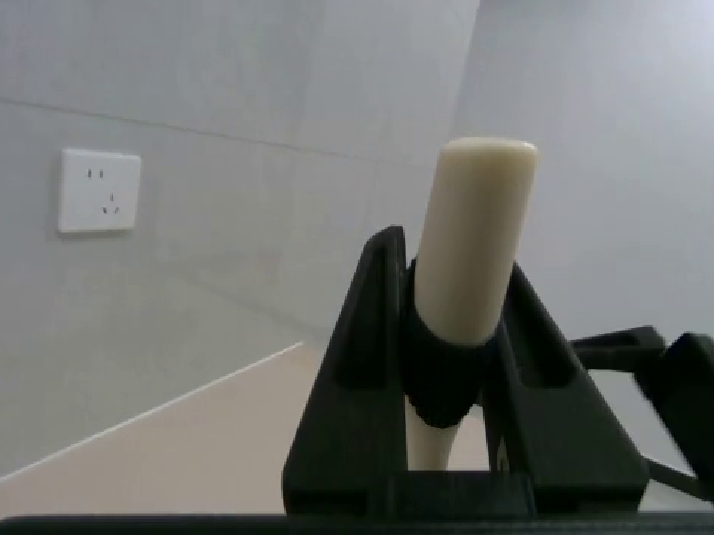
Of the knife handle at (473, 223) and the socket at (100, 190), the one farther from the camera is the socket.
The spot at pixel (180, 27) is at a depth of 58.0 cm.
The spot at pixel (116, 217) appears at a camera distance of 58.5 cm.
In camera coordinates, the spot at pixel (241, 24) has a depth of 65.9 cm.
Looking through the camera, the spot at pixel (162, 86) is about 58.6 cm away.
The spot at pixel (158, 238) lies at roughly 64.8 cm from the camera.
